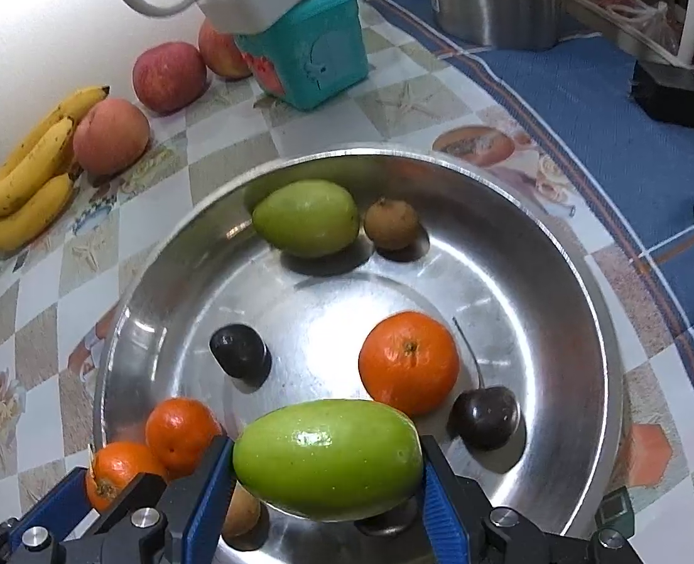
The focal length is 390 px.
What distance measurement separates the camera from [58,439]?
18.8 centimetres

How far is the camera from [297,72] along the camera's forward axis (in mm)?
242

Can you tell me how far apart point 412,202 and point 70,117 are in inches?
13.20

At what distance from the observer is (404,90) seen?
0.27 metres

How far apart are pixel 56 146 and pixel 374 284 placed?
32.3 cm

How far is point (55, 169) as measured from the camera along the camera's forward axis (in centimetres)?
28.8

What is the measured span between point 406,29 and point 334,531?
405 millimetres

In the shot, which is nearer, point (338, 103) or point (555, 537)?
point (555, 537)

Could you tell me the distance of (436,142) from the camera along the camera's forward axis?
0.755ft

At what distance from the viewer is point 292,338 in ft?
0.61

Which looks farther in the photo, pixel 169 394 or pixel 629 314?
pixel 169 394

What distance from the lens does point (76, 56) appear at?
0.30 m

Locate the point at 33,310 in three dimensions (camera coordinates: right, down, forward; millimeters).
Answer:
(-263, 12, 246)

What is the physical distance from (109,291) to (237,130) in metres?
0.15

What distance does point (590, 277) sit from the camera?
0.14m

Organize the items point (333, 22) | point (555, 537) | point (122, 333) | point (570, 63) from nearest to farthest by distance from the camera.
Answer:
point (555, 537) → point (122, 333) → point (333, 22) → point (570, 63)

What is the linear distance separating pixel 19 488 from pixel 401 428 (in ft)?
0.95

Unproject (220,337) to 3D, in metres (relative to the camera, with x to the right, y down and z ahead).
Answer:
(-0.058, 0.025, 0.168)

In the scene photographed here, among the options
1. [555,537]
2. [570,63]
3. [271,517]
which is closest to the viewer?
[555,537]

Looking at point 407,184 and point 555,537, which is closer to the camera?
point 555,537

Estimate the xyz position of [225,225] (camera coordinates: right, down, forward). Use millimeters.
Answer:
(-66, -33, 205)

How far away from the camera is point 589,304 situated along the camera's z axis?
133 millimetres

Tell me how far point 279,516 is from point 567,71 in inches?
14.97
